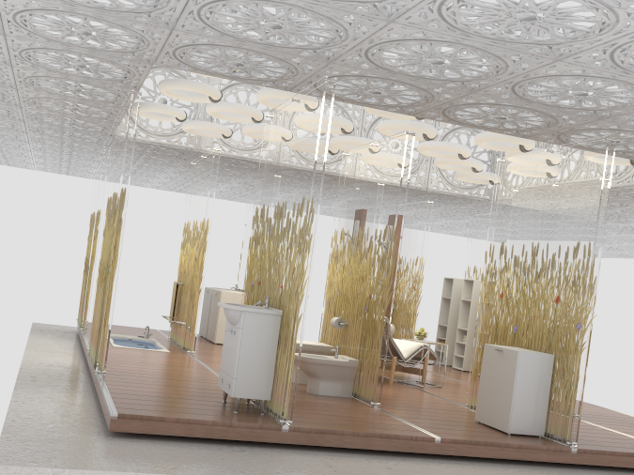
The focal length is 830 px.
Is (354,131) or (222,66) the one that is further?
(354,131)

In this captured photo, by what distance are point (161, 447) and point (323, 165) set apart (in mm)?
2333

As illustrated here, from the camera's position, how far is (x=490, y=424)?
736 cm

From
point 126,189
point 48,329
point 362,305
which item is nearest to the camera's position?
point 126,189

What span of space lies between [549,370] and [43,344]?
6.60 metres

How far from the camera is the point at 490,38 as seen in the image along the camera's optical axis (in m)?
5.50

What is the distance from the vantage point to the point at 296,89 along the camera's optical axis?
760 cm

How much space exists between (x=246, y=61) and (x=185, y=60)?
0.58m

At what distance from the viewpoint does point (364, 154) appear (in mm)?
8865

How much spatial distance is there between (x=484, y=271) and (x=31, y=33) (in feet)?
15.9

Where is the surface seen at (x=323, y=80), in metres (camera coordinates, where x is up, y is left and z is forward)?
(1.16, -0.05, 6.24)

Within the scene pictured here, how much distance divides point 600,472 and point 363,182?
369cm

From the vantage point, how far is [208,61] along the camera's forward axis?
700 cm

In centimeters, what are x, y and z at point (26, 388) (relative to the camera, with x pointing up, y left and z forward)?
(-133, 256, 724)

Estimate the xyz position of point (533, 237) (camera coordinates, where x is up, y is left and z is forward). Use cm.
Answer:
(-1, -203, 783)

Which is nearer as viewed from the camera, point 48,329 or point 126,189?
point 126,189

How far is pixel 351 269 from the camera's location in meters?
8.74

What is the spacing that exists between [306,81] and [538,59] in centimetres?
216

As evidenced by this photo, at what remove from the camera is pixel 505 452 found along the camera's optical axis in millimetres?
6588

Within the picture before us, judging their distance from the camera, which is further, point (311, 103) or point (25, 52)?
point (25, 52)

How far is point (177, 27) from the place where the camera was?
6131mm

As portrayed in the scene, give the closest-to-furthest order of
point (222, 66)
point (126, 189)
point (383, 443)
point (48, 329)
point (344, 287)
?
point (383, 443)
point (222, 66)
point (126, 189)
point (344, 287)
point (48, 329)

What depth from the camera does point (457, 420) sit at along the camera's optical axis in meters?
7.60
